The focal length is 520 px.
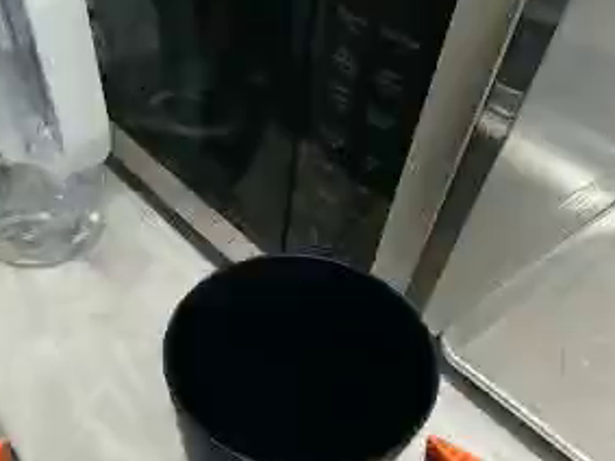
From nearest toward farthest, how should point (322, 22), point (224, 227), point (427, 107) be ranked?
point (427, 107), point (322, 22), point (224, 227)

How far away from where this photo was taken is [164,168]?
415 mm

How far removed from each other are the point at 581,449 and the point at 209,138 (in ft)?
0.994

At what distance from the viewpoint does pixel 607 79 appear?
27.8 cm

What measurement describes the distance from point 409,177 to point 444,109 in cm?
3.1

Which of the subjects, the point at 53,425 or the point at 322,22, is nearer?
the point at 322,22

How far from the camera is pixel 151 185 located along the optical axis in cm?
44.6

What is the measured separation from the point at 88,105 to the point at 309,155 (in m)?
0.118

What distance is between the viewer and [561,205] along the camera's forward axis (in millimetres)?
369

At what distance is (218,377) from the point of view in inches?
8.11

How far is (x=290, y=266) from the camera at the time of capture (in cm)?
19.6

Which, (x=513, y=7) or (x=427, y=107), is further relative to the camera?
(x=427, y=107)

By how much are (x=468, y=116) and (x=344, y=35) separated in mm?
61

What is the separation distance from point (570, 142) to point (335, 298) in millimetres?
165

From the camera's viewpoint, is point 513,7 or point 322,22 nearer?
point 513,7

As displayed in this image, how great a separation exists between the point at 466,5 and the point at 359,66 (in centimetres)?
5.0

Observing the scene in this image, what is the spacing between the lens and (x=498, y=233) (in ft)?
1.009

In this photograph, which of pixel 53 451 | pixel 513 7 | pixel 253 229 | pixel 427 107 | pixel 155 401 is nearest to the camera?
pixel 513 7

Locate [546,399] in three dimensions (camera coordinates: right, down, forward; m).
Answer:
(0.156, 0.112, 0.357)

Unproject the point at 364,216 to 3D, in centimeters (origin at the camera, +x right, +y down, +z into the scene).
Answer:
(2.6, -0.5, 26.6)

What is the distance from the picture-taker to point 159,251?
16.94 inches

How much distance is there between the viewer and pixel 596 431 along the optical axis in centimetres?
34.3

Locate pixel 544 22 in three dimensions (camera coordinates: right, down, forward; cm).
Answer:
(7.4, -6.4, 19.8)
